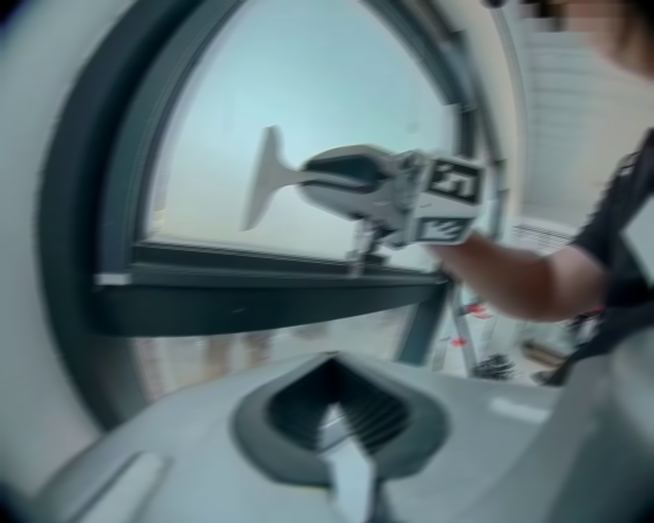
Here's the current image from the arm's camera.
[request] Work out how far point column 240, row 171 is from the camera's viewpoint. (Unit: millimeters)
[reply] 229
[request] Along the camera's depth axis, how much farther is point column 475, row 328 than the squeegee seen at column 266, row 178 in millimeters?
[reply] 884
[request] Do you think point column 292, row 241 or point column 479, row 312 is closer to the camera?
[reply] point column 292, row 241
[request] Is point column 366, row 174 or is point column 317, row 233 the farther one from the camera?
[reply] point column 317, row 233
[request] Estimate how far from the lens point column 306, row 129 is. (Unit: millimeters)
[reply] 267
